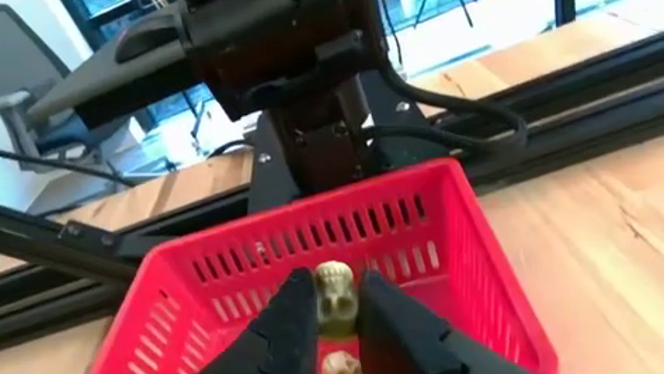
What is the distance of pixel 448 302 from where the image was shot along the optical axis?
0.202 m

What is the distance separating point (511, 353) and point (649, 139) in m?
0.182

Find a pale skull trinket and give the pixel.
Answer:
(334, 293)

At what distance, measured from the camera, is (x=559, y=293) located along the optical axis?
19.3 cm

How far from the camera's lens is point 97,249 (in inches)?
10.22

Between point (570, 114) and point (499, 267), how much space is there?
0.531 feet

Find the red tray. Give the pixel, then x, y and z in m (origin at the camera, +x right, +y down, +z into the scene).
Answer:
(461,259), at (0.051, 0.029, 0.185)

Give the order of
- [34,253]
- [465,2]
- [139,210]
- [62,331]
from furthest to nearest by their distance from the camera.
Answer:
[465,2] > [139,210] > [62,331] > [34,253]

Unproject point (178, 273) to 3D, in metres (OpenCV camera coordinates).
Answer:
(-0.076, 0.043, 0.218)

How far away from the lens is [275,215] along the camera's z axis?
0.678 ft

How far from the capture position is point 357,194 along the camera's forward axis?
7.99 inches

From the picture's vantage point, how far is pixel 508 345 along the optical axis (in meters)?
0.134

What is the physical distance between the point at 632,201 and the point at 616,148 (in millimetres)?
44

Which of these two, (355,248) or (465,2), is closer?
(355,248)

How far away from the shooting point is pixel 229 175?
390 millimetres

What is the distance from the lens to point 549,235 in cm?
22.1

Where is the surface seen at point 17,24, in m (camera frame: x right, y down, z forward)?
(-1.498, -0.773, 2.083)

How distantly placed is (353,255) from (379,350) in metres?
0.135

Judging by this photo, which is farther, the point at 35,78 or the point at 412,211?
the point at 35,78
